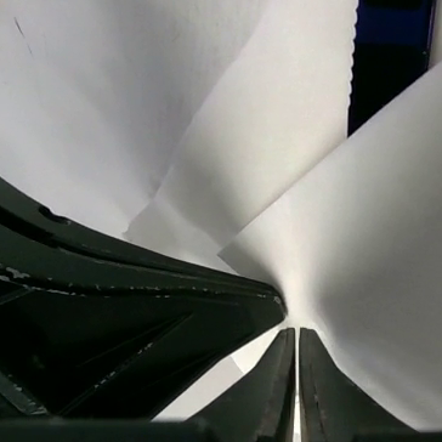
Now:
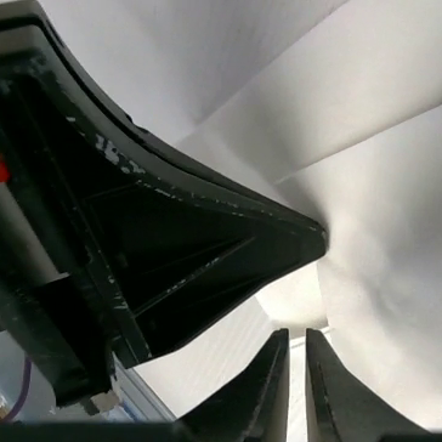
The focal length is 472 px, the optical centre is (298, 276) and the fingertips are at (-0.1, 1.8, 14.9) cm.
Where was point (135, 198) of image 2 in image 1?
[37, 298]
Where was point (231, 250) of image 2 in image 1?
[166, 333]
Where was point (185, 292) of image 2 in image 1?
[121, 381]
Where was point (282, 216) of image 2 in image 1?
[221, 288]
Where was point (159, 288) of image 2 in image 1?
[86, 385]
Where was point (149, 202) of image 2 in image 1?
[55, 299]
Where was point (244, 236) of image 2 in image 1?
[179, 315]
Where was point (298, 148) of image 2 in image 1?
[234, 210]
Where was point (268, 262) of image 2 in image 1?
[218, 337]
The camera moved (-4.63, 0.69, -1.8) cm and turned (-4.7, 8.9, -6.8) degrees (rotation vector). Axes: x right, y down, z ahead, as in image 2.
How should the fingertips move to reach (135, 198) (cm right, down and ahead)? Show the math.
Same point in image 1: (37, 298)
Lens distortion: small
Corrected for the turn = (37, 298) rotated by (4.7, -8.9, 6.8) degrees = (-68, 220)
Disparity in x = -68 - 135 = -203 px
Pixels from centre = -68 - 298 = -366 px
Depth = (focal length · move right - pixels from centre · move ahead) / disparity = (472 · (-4.63) - (-366) · (-1.8)) / (-203) = (-2185.36 - 658.8) / (-203) = -2844.16 / (-203) = 14.0 cm
Right of the camera = (x - centre x) · depth / focal length = (135 - 298) · 14.0 / 472 = -4.8 cm
Down from the camera = (y - centre y) · depth / focal length = (198 - 276) · 14.0 / 472 = -2.3 cm
From the fingertips = (right, down, depth) - fingertips = (-4.8, -2.3, 14.0) - (-0.1, 1.8, 14.9) = (-4.7, -4.1, -0.9) cm
Is that point where the fingertips would close? no
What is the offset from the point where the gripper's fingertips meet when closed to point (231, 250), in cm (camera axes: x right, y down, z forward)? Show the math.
Same point in image 1: (166, 333)
Lens distortion: small
Corrected for the turn = (166, 333) rotated by (4.7, -8.9, 6.8) degrees = (80, 275)
Disparity in x = 80 - 231 = -151 px
Pixels from centre = 80 - 298 = -218 px
Depth = (focal length · move right - pixels from centre · move ahead) / disparity = (472 · (-4.63) - (-218) · (-1.8)) / (-151) = (-2185.36 - 392.4) / (-151) = -2577.76 / (-151) = 17.1 cm
Right of the camera = (x - centre x) · depth / focal length = (231 - 298) · 17.1 / 472 = -2.4 cm
Down from the camera = (y - centre y) · depth / focal length = (250 - 276) · 17.1 / 472 = -0.9 cm
From the fingertips = (right, down, depth) - fingertips = (-2.4, -0.9, 17.1) - (-0.1, 1.8, 14.9) = (-2.3, -2.7, 2.2) cm
Is that point where the fingertips would close? no
